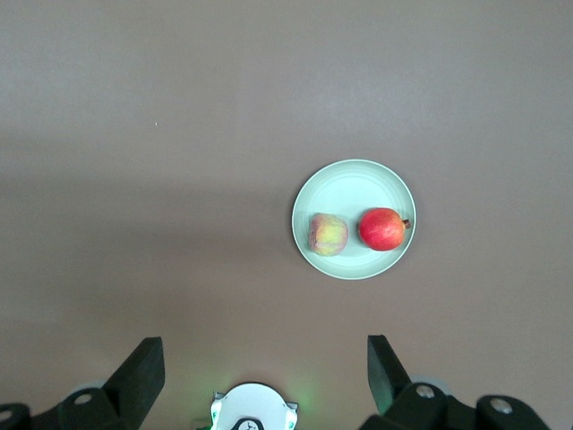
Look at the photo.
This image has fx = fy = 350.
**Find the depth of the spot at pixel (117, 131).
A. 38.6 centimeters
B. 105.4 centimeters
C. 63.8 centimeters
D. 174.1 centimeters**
C. 63.8 centimeters

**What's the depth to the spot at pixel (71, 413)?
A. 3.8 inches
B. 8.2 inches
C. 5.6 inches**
A. 3.8 inches

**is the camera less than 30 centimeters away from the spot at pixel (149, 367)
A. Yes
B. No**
A. Yes

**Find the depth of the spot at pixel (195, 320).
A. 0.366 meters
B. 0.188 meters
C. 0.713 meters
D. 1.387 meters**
C. 0.713 meters

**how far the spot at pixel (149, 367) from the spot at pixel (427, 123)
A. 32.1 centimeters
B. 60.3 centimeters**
B. 60.3 centimeters

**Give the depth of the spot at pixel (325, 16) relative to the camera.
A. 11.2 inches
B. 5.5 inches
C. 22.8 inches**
C. 22.8 inches

